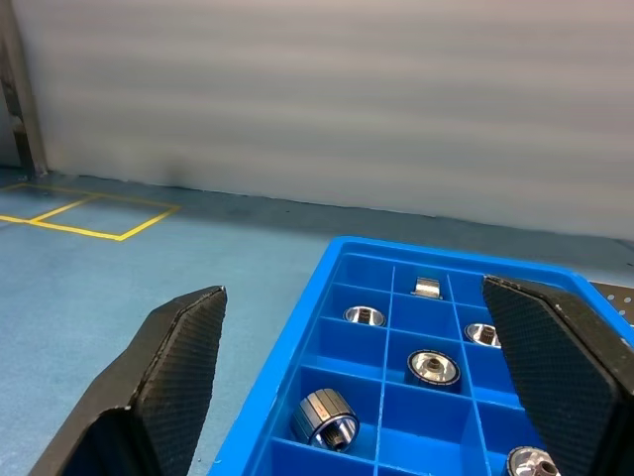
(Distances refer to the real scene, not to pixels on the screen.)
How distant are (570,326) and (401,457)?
0.582ft

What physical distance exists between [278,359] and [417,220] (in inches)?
18.94

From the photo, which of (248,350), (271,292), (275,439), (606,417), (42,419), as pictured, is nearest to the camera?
(606,417)

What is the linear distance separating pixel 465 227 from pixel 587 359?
0.60 meters

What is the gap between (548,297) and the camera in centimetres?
7.8

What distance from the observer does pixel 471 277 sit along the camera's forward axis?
13.59 inches

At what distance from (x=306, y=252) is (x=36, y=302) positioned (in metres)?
0.28

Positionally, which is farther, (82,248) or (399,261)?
(82,248)

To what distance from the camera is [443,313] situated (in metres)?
0.31

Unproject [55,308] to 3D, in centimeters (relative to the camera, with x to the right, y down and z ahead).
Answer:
(-22.4, 5.7, 32.7)

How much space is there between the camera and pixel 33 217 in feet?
1.72

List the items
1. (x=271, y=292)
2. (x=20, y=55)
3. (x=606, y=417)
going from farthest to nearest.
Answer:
(x=20, y=55), (x=271, y=292), (x=606, y=417)

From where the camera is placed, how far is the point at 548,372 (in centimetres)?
7.4

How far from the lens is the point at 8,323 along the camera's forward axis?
30.4cm

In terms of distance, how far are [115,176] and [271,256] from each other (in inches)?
18.29

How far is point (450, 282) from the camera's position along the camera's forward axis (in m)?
0.34

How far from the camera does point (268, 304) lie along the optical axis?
1.199ft

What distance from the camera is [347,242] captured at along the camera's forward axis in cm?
35.8

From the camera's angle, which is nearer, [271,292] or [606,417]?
[606,417]

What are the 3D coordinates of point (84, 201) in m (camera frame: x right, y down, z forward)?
(-0.373, -0.064, 0.614)

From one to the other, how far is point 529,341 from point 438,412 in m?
0.16

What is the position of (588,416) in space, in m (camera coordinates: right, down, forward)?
(0.044, 0.029, 0.064)

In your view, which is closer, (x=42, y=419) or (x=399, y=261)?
(x=42, y=419)
